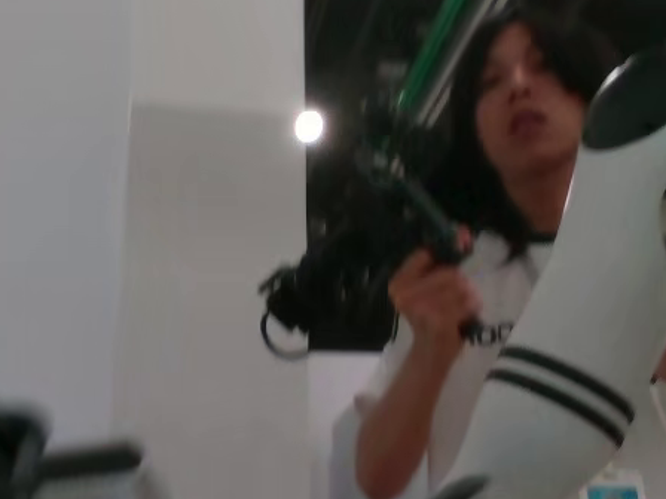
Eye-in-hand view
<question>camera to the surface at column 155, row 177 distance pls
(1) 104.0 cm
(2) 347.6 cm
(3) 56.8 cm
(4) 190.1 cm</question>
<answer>(4)</answer>
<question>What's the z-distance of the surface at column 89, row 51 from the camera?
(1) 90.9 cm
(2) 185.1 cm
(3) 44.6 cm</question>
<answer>(1)</answer>
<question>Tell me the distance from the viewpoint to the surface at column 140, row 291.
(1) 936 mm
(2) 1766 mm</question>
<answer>(2)</answer>
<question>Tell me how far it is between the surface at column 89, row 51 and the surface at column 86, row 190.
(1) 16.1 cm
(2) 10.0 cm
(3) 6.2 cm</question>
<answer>(1)</answer>
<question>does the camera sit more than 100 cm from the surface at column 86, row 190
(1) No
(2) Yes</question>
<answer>(1)</answer>
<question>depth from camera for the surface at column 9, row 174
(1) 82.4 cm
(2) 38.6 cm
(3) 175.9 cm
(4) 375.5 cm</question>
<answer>(1)</answer>
